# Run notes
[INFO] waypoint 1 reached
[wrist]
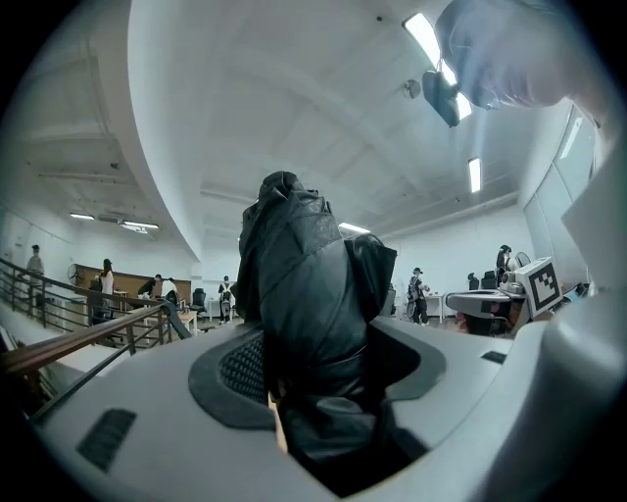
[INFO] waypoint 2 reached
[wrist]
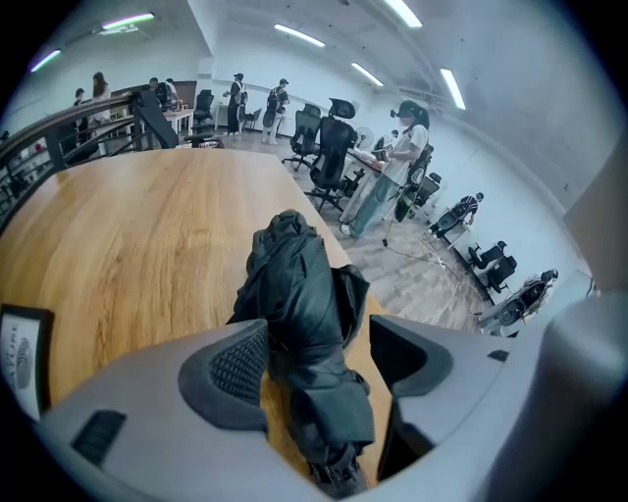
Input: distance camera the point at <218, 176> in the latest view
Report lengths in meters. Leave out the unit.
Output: 0.31
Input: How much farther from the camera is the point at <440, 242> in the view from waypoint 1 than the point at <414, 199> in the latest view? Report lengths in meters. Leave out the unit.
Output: 2.49
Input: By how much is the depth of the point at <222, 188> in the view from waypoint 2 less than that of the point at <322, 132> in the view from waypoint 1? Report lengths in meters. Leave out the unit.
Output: 1.84
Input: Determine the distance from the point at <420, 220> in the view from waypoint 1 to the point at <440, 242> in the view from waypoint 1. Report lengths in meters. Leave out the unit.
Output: 0.93
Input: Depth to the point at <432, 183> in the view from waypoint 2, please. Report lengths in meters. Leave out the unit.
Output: 2.82
